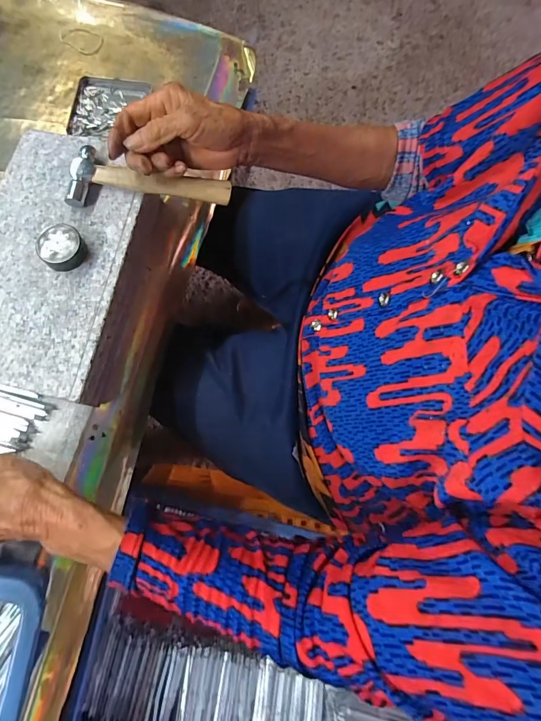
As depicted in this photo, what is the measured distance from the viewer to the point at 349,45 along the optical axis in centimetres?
110.0

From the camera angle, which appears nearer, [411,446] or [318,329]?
[411,446]

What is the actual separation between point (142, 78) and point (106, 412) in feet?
1.385

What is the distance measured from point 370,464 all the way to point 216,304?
678 millimetres

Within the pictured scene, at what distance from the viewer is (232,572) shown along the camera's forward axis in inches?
11.33

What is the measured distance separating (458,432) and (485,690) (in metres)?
0.100

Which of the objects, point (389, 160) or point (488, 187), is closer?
point (488, 187)

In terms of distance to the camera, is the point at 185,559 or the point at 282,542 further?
the point at 282,542

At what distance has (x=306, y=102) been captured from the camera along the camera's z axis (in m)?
1.053

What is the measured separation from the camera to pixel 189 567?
0.286m

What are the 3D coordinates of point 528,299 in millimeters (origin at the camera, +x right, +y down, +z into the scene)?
(118, -35, 204)

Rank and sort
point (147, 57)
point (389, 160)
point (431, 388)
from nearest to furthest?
point (431, 388), point (389, 160), point (147, 57)

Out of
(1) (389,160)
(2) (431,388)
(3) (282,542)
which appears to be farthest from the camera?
(1) (389,160)

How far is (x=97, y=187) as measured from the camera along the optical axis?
0.308 m

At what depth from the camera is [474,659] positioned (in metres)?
0.211

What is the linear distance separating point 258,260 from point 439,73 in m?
1.152

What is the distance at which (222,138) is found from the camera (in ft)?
0.898

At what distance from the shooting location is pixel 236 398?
428mm

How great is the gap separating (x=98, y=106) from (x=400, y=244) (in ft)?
1.336

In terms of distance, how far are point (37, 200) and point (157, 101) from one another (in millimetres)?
149

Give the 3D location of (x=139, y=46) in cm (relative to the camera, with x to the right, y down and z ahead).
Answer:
(-18.0, -43.6, 41.8)

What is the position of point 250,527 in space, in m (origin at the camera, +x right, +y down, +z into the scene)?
(-0.040, 0.210, 0.581)

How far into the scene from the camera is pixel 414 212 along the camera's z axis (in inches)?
13.32
